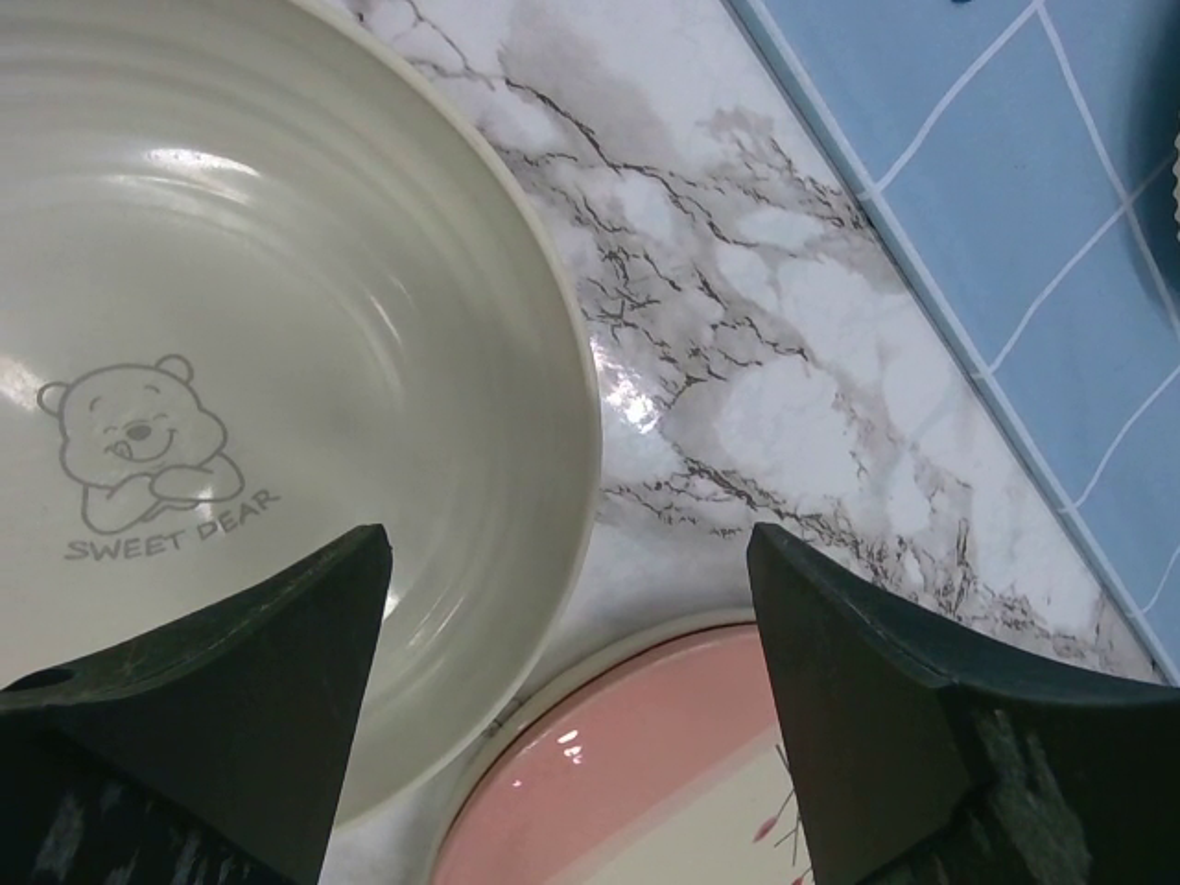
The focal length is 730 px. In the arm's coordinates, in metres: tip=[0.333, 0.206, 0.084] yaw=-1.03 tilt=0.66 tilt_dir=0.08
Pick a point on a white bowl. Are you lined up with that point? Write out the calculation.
White bowl: pixel (288, 327)
Going straight down, the gripper lands at: (521, 484)
Error right in the image: about -0.050 m
Error up in the image: about 0.041 m
Image right, in the arm's axes = (cos(yaw), sin(yaw)) = (cos(-1.03), sin(-1.03)) = (0.515, -0.857)
Image up, in the arm's axes = (-sin(yaw), cos(yaw)) = (0.857, 0.515)
Move = error right * image right + error up * image up = -0.050 * (0.515, -0.857) + 0.041 * (0.857, 0.515) = (0.009, 0.064) m
Target = tip + move = (0.333, 0.206) + (0.009, 0.064) = (0.342, 0.270) m
Distance to move = sqrt(0.009^2 + 0.064^2) = 0.065 m
Lined up (within 0.02 m)? 0.065 >= 0.02, so no
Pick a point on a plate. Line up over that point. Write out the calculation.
Plate: pixel (653, 778)
Going straight down, the gripper lands at: (521, 484)
Error right in the image: about 0.044 m
Error up in the image: about -0.117 m
Image right, in the arm's axes = (cos(yaw), sin(yaw)) = (cos(-1.03), sin(-1.03)) = (0.515, -0.857)
Image up, in the arm's axes = (-sin(yaw), cos(yaw)) = (0.857, 0.515)
Move = error right * image right + error up * image up = 0.044 * (0.515, -0.857) + (-0.117) * (0.857, 0.515) = (-0.078, -0.098) m
Target = tip + move = (0.333, 0.206) + (-0.078, -0.098) = (0.255, 0.108) m
Distance to move = sqrt((-0.078)^2 + (-0.098)^2) = 0.125 m
Lined up before the move (within 0.02 m)? 0.125 >= 0.02, so no
